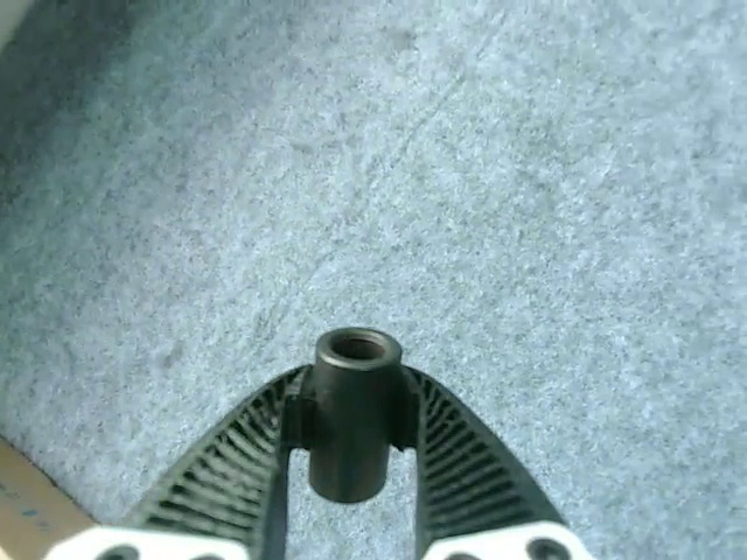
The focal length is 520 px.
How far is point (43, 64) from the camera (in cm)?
34.9
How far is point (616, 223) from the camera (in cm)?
21.6
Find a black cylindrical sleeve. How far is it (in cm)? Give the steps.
Position in the image: (353, 412)
Edges: (354, 328), (360, 500)
Apparent span = √((360 − 354)² + (500 − 328)²) = 172 px
Real span ≈ 4.0 cm
Depth = focal length × real span / apparent span = 520 × 4.0 / 172 = 12.1 cm
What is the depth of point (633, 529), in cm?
19.1
